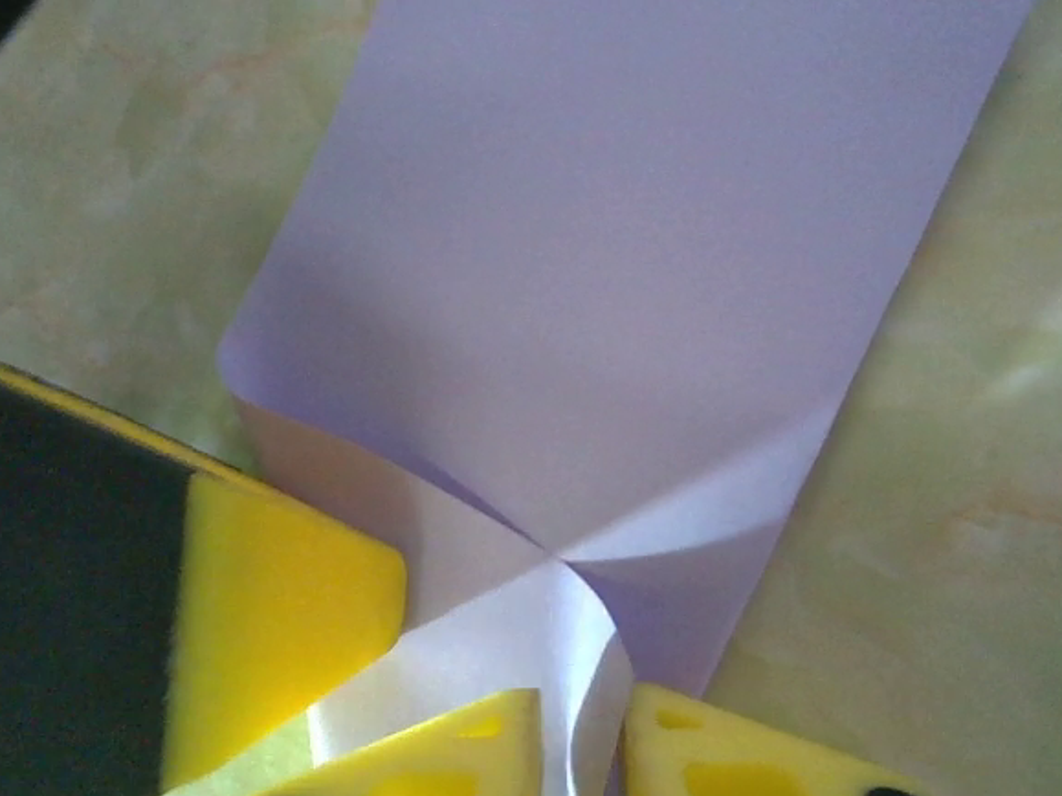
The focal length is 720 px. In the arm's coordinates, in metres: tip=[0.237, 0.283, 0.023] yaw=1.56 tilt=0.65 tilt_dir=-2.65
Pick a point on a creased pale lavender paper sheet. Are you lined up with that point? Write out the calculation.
Creased pale lavender paper sheet: pixel (589, 255)
Going straight down, the gripper lands at: (594, 707)
Error right in the picture ≈ 0.000 m
Error up in the picture ≈ 0.066 m
Picture right, in the arm's axes = (cos(yaw), sin(yaw)) = (cos(1.56), sin(1.56)) = (0.011, 1.000)
Picture up, in the arm's axes = (-sin(yaw), cos(yaw)) = (-1.000, 0.011)
Move = error right × picture right + error up × picture up = 0.000 × (0.011, 1.000) + 0.066 × (-1.000, 0.011) = (-0.066, 0.001) m
Goal = tip + move = (0.237, 0.283) + (-0.066, 0.001) = (0.171, 0.284) m
Distance to move = √((-0.066)² + 0.001²) = 0.066 m
Lined up (within 0.02 m)? 0.066 ≥ 0.02, so no
